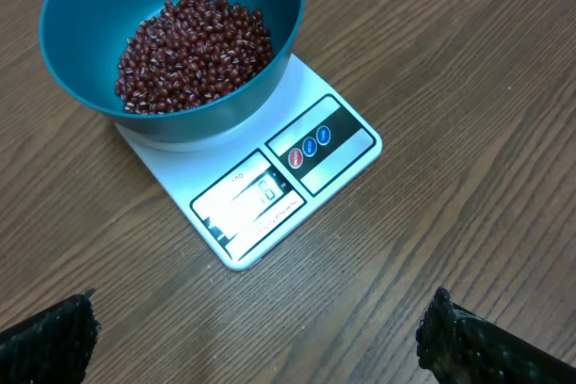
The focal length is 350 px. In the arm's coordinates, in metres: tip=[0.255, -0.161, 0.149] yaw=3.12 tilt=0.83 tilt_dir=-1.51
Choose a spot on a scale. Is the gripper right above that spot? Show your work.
Scale: at (248, 179)
Spot straight below the gripper: (282, 322)
Offset right in the picture ≈ -0.024 m
Offset up in the picture ≈ 0.099 m
Picture right, in the arm's axes = (cos(yaw), sin(yaw)) = (cos(3.12), sin(3.12)) = (-1.000, 0.022)
Picture up, in the arm's axes = (-sin(yaw), cos(yaw)) = (-0.022, -1.000)
Move = offset right * picture right + offset up * picture up = -0.024 * (-1.000, 0.022) + 0.099 * (-0.022, -1.000) = (0.022, -0.100) m
Goal = tip + move = (0.255, -0.161) + (0.022, -0.100) = (0.277, -0.261) m
Distance to move = sqrt(0.022^2 + (-0.100)^2) = 0.102 m
Lined up (within 0.02 m)? 0.102 >= 0.02, so no
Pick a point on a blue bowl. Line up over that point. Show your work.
Blue bowl: at (86, 27)
Spot straight below the gripper: (282, 322)
Offset right in the picture ≈ -0.137 m
Offset up in the picture ≈ 0.197 m
Picture right, in the arm's axes = (cos(yaw), sin(yaw)) = (cos(3.12), sin(3.12)) = (-1.000, 0.022)
Picture up, in the arm's axes = (-sin(yaw), cos(yaw)) = (-0.022, -1.000)
Move = offset right * picture right + offset up * picture up = -0.137 * (-1.000, 0.022) + 0.197 * (-0.022, -1.000) = (0.133, -0.200) m
Goal = tip + move = (0.255, -0.161) + (0.133, -0.200) = (0.388, -0.361) m
Distance to move = sqrt(0.133^2 + (-0.200)^2) = 0.240 m
Lined up to begin with (within 0.02 m)? 0.240 >= 0.02, so no
